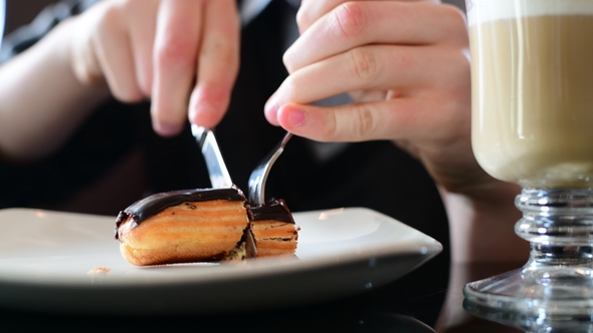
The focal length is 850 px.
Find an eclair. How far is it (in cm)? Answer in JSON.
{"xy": [202, 229], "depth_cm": 43.4}
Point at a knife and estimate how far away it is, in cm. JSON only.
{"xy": [212, 157], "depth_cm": 57.0}
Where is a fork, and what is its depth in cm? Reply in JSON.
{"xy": [263, 174], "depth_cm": 52.6}
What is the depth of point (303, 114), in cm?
52.3
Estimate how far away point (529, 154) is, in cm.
42.6
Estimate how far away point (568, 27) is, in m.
0.416
